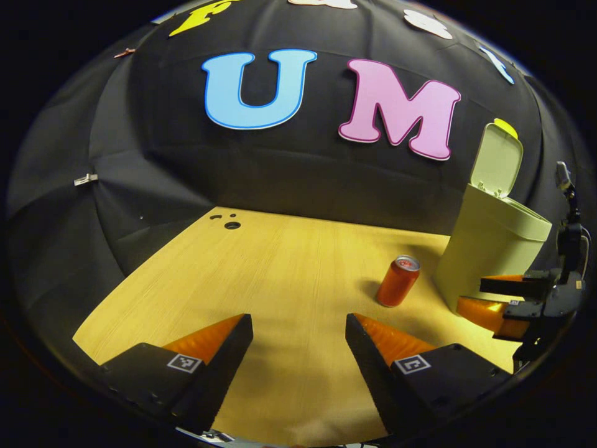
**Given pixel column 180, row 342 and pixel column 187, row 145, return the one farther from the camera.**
Pixel column 187, row 145

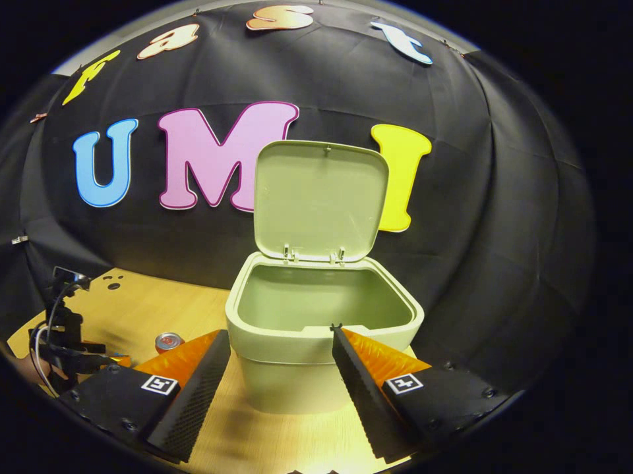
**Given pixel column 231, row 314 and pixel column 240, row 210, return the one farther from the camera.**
Pixel column 240, row 210

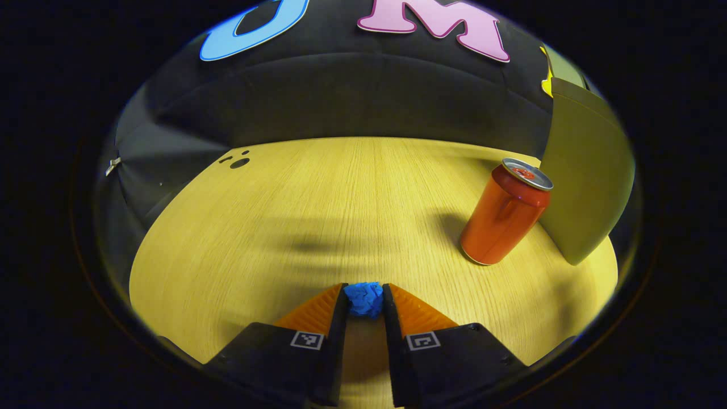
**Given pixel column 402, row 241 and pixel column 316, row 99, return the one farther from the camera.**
Pixel column 316, row 99

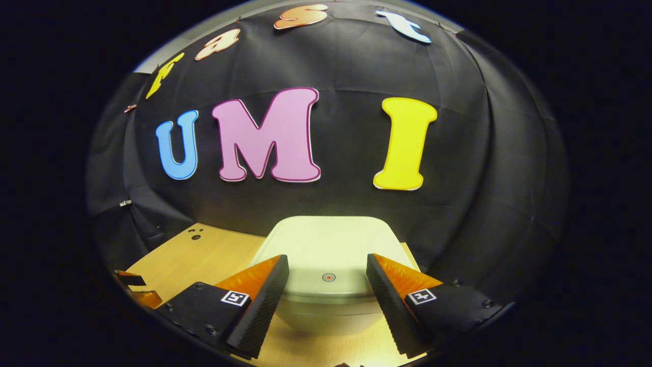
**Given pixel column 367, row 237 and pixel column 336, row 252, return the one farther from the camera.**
Pixel column 367, row 237

